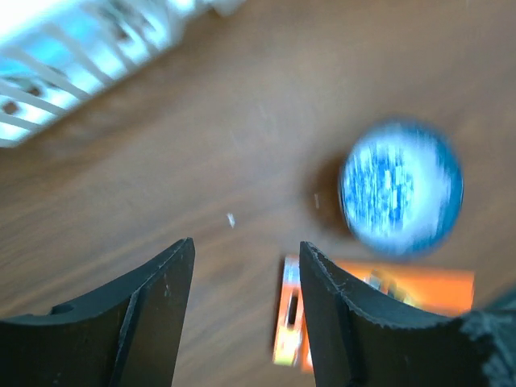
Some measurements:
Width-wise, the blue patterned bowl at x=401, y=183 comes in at 4.4 inches.
